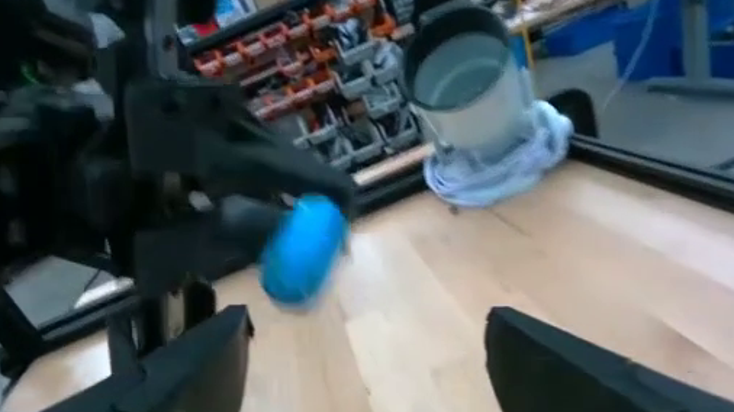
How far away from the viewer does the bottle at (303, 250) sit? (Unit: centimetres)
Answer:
around 12.6 centimetres
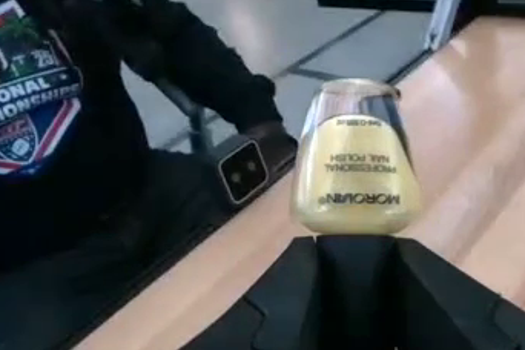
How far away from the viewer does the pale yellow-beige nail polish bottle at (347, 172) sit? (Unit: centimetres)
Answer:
around 9.8 centimetres
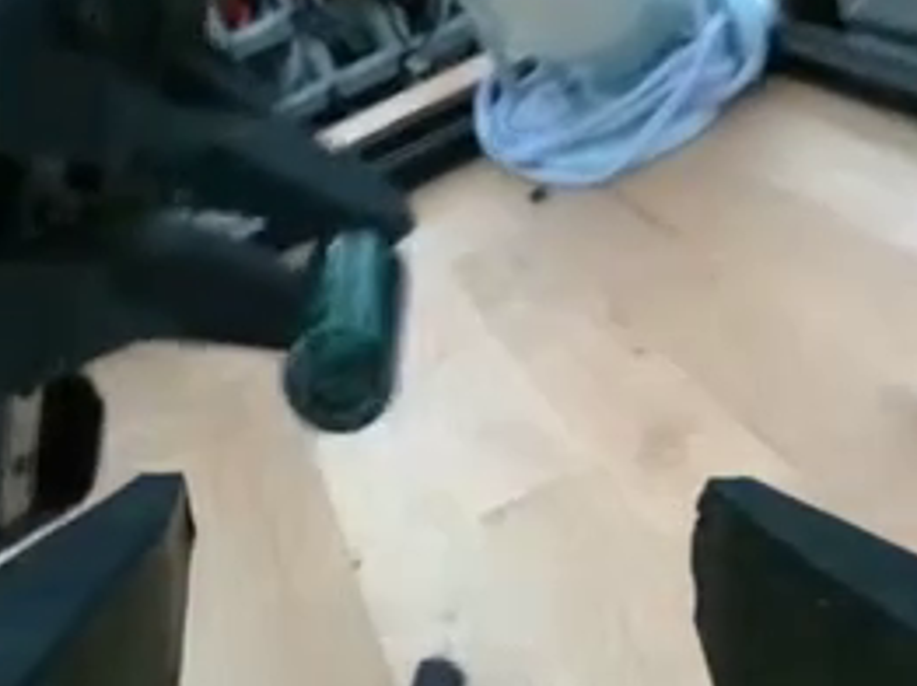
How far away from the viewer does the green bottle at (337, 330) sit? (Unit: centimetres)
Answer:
around 16.6 centimetres
